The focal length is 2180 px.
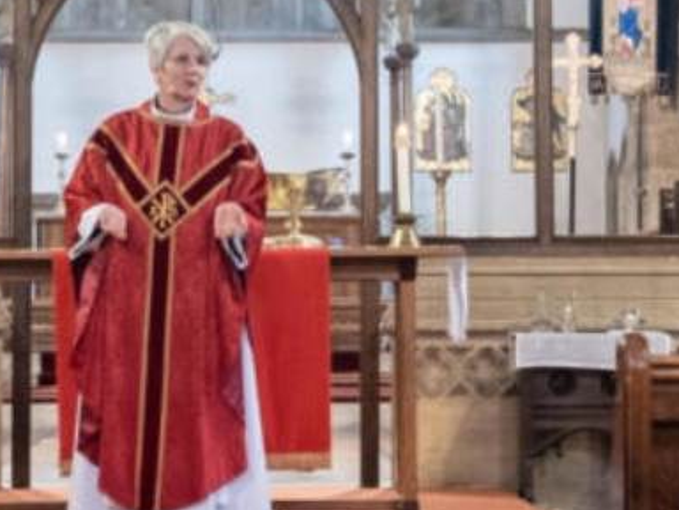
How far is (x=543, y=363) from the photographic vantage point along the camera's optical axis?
7.79 m

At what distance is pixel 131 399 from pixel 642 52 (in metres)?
4.68

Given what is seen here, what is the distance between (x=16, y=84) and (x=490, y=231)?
1063 centimetres

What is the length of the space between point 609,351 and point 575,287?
1.59 ft

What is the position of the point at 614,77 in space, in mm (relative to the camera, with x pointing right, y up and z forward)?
(1271, 827, 10234)

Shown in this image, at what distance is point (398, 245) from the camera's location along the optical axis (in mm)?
6966

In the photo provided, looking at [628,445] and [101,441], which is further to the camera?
[101,441]

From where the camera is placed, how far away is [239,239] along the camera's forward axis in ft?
20.3

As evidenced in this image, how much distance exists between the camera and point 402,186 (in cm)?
813

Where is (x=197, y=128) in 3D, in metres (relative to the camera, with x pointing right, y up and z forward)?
(-0.42, 0.37, 6.37)

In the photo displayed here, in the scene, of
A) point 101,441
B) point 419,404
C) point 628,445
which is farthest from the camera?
point 419,404

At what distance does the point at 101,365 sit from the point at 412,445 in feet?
3.56

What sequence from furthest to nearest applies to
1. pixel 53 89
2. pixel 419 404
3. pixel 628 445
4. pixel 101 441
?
pixel 53 89
pixel 419 404
pixel 101 441
pixel 628 445

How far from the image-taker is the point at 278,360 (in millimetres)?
6770

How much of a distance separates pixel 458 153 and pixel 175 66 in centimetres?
1235

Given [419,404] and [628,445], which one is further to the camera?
[419,404]

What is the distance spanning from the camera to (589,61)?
1201 centimetres

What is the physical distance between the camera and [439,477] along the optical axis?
796 centimetres

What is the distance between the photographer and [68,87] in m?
18.7

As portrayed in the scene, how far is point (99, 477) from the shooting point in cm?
615

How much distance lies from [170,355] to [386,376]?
5185 millimetres

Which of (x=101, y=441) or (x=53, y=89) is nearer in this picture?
(x=101, y=441)

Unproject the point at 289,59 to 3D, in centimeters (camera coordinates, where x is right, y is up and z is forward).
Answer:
(-44, 171, 1906)
